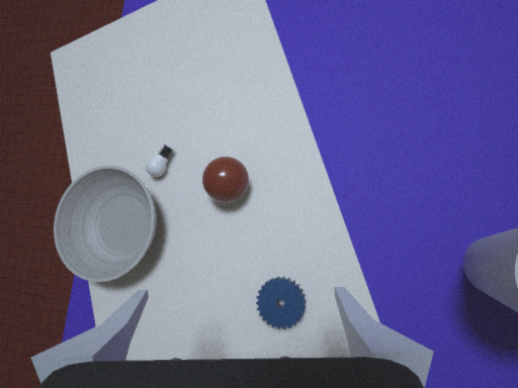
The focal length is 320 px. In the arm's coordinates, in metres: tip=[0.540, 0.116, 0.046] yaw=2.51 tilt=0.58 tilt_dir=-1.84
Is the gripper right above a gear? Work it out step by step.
Gear: pixel (273, 306)
Going straight down, the gripper lands at: (283, 269)
Gap right in the picture: about -0.008 m
Gap up in the picture: about -0.030 m
Picture right, in the arm's axes = (cos(yaw), sin(yaw)) = (cos(2.51), sin(2.51)) = (-0.807, 0.590)
Picture up, in the arm's axes = (-sin(yaw), cos(yaw)) = (-0.590, -0.807)
Move = gap right * picture right + gap up * picture up = -0.008 * (-0.807, 0.590) + (-0.030) * (-0.590, -0.807) = (0.024, 0.019) m
Target = tip + move = (0.540, 0.116) + (0.024, 0.019) = (0.564, 0.135) m
Length of the move = sqrt(0.024^2 + 0.019^2) = 0.031 m
Lined up (within 0.02 m)? 0.031 >= 0.02, so no
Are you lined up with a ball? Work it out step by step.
Ball: pixel (226, 179)
Going straight down, the gripper lands at: (283, 269)
Gap right in the picture: about -0.040 m
Gap up in the picture: about 0.078 m
Picture right, in the arm's axes = (cos(yaw), sin(yaw)) = (cos(2.51), sin(2.51)) = (-0.807, 0.590)
Picture up, in the arm's axes = (-sin(yaw), cos(yaw)) = (-0.590, -0.807)
Move = gap right * picture right + gap up * picture up = -0.040 * (-0.807, 0.590) + 0.078 * (-0.590, -0.807) = (-0.014, -0.087) m
Target = tip + move = (0.540, 0.116) + (-0.014, -0.087) = (0.526, 0.029) m
Length of the move = sqrt((-0.014)^2 + (-0.087)^2) = 0.088 m
Lined up (within 0.02 m)? 0.088 >= 0.02, so no
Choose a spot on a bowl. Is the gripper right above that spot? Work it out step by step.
Bowl: pixel (104, 223)
Going straight down, the gripper lands at: (283, 269)
Gap right in the picture: about -0.189 m
Gap up in the picture: about 0.048 m
Picture right, in the arm's axes = (cos(yaw), sin(yaw)) = (cos(2.51), sin(2.51)) = (-0.807, 0.590)
Picture up, in the arm's axes = (-sin(yaw), cos(yaw)) = (-0.590, -0.807)
Move = gap right * picture right + gap up * picture up = -0.189 * (-0.807, 0.590) + 0.048 * (-0.590, -0.807) = (0.124, -0.150) m
Target = tip + move = (0.540, 0.116) + (0.124, -0.150) = (0.664, -0.034) m
Length of the move = sqrt(0.124^2 + (-0.150)^2) = 0.195 m
Lined up (within 0.02 m)? 0.195 >= 0.02, so no
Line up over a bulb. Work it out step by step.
Bulb: pixel (159, 162)
Going straight down, the gripper lands at: (283, 269)
Gap right in the picture: about -0.119 m
Gap up in the picture: about 0.107 m
Picture right, in the arm's axes = (cos(yaw), sin(yaw)) = (cos(2.51), sin(2.51)) = (-0.807, 0.590)
Picture up, in the arm's axes = (-sin(yaw), cos(yaw)) = (-0.590, -0.807)
Move = gap right * picture right + gap up * picture up = -0.119 * (-0.807, 0.590) + 0.107 * (-0.590, -0.807) = (0.033, -0.157) m
Target = tip + move = (0.540, 0.116) + (0.033, -0.157) = (0.573, -0.041) m
Length of the move = sqrt(0.033^2 + (-0.157)^2) = 0.160 m
Already lined up (within 0.02 m)? 0.160 >= 0.02, so no
